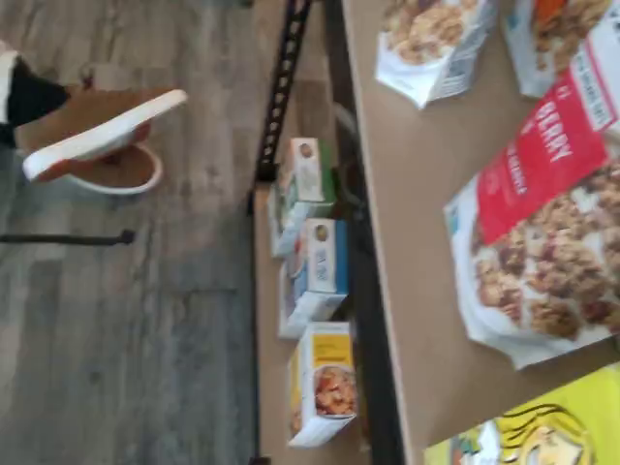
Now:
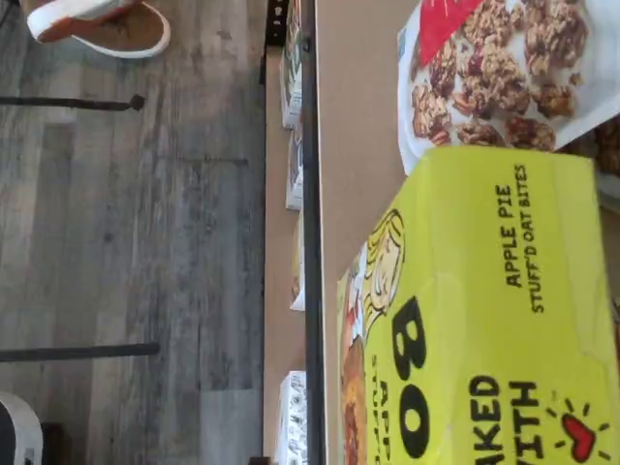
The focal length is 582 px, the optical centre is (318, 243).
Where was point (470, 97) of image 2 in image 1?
[544, 278]
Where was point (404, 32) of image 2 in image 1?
[455, 209]
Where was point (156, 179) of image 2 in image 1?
[145, 314]
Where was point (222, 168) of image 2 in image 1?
[211, 299]
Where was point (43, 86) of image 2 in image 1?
[31, 224]
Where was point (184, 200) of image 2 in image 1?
[174, 333]
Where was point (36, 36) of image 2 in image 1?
[31, 177]
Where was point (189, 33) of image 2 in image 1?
[177, 171]
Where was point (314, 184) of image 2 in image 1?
[380, 348]
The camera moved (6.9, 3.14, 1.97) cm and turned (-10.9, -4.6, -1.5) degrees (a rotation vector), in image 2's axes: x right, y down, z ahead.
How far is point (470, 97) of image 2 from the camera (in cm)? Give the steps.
Match in image 1: (544, 278)
Lens distortion: small
Corrected for the turn = (544, 278) rotated by (10.9, 4.6, 1.5) degrees = (602, 173)
Disparity in x = 602 - 470 = 132 px
Pixels from centre = 602 - 318 = 284 px
Depth = (focal length × move right - pixels from centre × move ahead) / disparity = (582 × 6.9 - 284 × 1.97) / 132 = (4015.8 - 559.48) / 132 = 3456.32 / 132 = 26.2 cm
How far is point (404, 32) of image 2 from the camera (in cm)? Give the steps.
Match in image 1: (455, 209)
Lens distortion: small
Corrected for the turn = (455, 209) rotated by (10.9, 4.6, 1.5) degrees = (513, 98)
Disparity in x = 513 - 404 = 109 px
Pixels from centre = 513 - 318 = 195 px
Depth = (focal length × move right - pixels from centre × move ahead) / disparity = (582 × 6.9 - 195 × 1.97) / 109 = (4015.8 - 384.15) / 109 = 3631.65 / 109 = 33.3 cm
